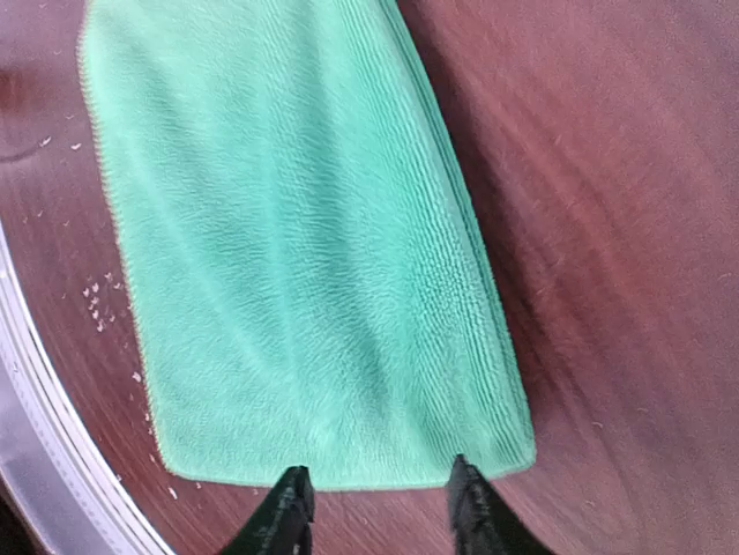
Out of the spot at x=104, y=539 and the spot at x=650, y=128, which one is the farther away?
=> spot at x=104, y=539
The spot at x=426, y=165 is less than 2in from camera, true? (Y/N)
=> N.
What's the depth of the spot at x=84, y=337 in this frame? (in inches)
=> 7.8
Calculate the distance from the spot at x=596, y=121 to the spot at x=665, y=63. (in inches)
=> 1.3
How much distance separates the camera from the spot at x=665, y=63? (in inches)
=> 3.3
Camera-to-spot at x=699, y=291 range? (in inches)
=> 3.7
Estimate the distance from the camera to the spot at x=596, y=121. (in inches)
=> 3.8
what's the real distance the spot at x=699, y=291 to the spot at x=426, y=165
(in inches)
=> 3.7
